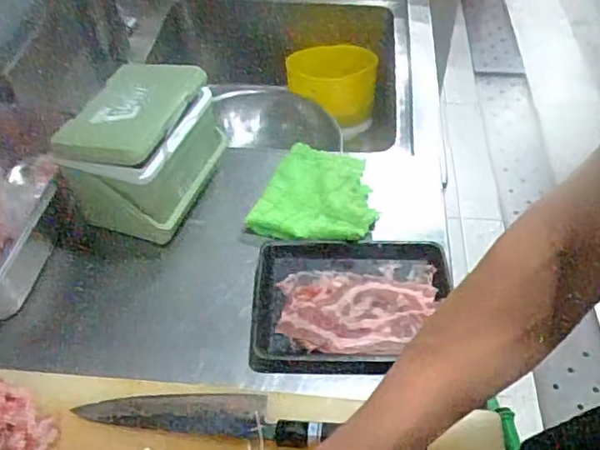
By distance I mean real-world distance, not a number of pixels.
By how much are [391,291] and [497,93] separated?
162.9 centimetres

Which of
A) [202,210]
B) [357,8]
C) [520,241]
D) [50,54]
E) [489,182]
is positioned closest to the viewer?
[520,241]

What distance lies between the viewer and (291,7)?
4.294ft

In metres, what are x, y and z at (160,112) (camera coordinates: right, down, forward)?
(-0.162, -0.130, 0.661)

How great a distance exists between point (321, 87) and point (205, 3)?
1.226 feet

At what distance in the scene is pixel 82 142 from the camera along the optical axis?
0.64 meters

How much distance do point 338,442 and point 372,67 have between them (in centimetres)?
101.1

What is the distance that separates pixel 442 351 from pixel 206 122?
1.560ft

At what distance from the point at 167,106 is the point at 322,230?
0.780ft

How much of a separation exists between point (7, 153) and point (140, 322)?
1.113 ft

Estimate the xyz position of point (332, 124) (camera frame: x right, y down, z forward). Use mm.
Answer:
(76, -233, 1325)

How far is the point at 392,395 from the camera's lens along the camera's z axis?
1.327 feet

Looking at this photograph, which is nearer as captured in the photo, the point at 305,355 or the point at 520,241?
the point at 520,241

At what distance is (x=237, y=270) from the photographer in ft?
2.37

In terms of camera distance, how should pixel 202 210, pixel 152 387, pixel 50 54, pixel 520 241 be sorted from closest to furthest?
pixel 520 241, pixel 152 387, pixel 202 210, pixel 50 54

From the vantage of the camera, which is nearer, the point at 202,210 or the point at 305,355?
the point at 305,355

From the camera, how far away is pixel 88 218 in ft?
2.36

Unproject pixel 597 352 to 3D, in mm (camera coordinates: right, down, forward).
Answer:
(291, 124, 558)

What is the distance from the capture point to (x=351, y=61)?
4.143ft

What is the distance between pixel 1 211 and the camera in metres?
0.64

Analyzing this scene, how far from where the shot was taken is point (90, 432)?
0.56 metres

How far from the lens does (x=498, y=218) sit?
1.77 m

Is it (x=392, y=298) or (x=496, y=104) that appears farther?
(x=496, y=104)
